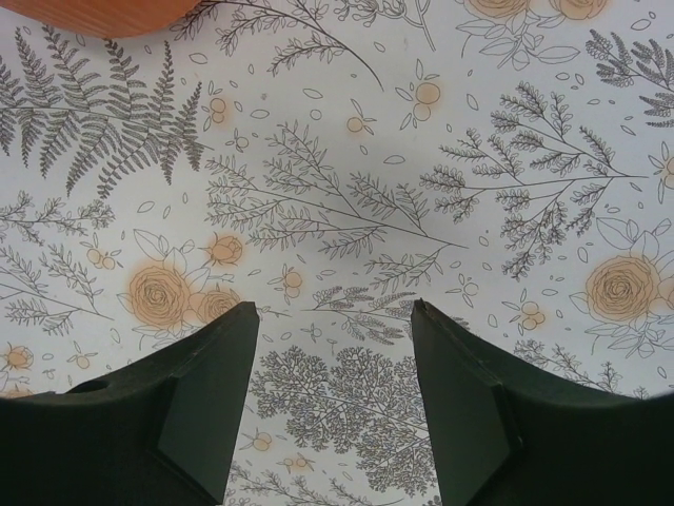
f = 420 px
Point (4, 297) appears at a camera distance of 0.275 metres.
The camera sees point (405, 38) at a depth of 0.217 metres.
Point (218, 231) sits 0.251 metres from the camera.
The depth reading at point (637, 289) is 0.236 metres.
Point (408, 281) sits 0.248 metres from the camera.
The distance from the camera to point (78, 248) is 0.262 metres.
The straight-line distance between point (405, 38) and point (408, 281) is 0.134 metres.
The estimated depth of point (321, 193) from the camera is 0.240 metres.
